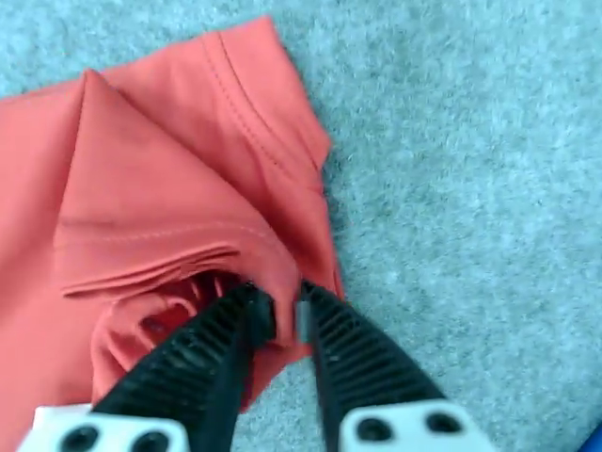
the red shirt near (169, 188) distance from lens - 14.6 cm
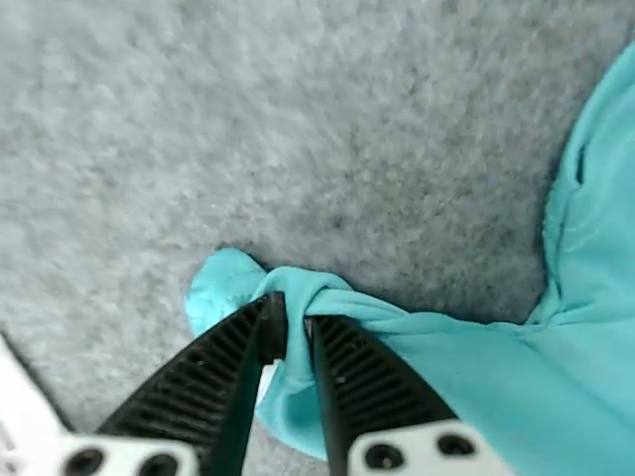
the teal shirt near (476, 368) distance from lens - 12.4 cm
